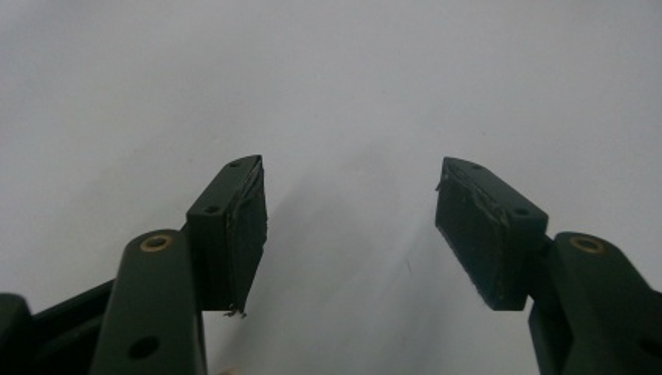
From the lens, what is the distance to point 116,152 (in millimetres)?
133

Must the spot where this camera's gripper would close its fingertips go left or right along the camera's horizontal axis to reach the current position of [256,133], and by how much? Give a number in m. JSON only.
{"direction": "left", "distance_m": 0.035}

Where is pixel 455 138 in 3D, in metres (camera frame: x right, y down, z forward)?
(0.053, -0.021, 0.145)

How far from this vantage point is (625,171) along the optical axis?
0.148 meters

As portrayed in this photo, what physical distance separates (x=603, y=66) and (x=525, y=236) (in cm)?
14.1

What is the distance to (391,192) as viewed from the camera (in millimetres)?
138

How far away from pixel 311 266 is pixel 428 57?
0.106 meters

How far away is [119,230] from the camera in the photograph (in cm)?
12.6

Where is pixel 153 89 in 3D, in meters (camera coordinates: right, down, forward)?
(-0.074, -0.041, 0.141)

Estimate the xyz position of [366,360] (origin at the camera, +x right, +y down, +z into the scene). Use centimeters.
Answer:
(1.3, 6.2, 12.2)

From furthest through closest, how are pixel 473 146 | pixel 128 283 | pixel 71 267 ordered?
pixel 473 146
pixel 71 267
pixel 128 283

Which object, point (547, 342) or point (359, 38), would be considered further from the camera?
point (359, 38)

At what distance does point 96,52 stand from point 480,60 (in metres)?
0.169

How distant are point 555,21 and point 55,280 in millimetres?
242

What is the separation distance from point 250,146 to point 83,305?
0.279 ft

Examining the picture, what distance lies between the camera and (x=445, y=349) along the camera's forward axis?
0.409 feet

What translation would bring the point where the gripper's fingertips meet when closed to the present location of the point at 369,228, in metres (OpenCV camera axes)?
(0.010, 0.021, 0.026)

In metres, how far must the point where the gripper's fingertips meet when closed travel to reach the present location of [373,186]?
0.033

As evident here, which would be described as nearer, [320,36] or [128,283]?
[128,283]

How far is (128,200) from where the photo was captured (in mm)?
129

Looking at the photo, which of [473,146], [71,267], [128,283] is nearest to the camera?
[128,283]

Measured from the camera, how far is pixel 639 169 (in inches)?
5.84

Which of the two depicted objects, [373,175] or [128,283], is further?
[373,175]

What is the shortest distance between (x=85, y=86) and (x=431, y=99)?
14.6 centimetres

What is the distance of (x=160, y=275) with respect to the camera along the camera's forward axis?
0.204 ft

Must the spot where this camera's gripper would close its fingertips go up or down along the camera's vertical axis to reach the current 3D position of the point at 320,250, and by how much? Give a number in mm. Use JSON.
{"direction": "down", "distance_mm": 29}

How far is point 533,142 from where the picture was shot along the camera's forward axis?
0.148m
